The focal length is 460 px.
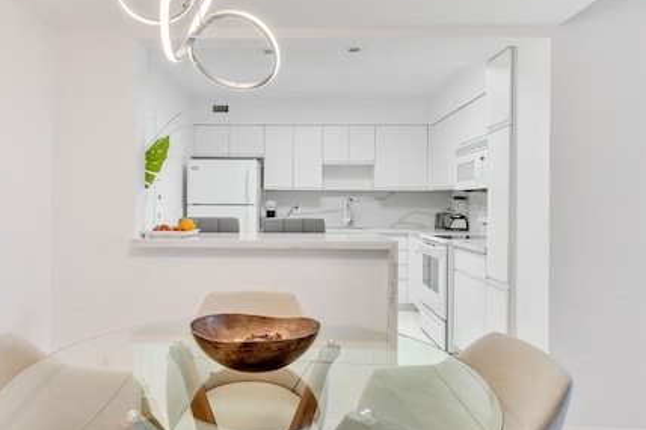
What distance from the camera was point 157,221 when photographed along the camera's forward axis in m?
4.08

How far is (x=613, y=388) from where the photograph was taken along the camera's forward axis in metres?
2.65

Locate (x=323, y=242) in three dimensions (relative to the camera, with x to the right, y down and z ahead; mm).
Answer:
(-5, 152, 2572)

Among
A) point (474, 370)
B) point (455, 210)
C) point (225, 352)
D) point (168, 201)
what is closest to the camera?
point (225, 352)

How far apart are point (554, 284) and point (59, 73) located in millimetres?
2975

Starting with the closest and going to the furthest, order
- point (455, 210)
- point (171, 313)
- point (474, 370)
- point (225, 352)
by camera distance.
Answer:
1. point (225, 352)
2. point (474, 370)
3. point (171, 313)
4. point (455, 210)

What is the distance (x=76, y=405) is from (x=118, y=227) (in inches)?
53.2

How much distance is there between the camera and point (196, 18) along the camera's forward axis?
1.29 metres

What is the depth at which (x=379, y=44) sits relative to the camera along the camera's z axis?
3009 mm

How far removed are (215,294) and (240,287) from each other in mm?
437

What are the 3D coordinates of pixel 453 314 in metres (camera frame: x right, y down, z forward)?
(1.06, 0.82, 3.93)

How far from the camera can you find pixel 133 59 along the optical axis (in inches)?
101

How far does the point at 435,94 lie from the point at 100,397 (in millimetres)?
4493

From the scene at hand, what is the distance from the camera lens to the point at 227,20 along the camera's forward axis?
8.35 ft

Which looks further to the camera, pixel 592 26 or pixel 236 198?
pixel 236 198

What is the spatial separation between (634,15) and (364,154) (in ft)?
9.83

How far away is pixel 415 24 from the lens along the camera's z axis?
2621 mm

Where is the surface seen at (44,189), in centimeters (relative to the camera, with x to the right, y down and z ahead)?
(-154, -14, 242)

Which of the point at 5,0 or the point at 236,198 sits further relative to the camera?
the point at 236,198

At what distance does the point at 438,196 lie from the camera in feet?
18.5

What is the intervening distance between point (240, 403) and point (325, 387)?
0.29m

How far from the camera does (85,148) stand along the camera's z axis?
99.3 inches
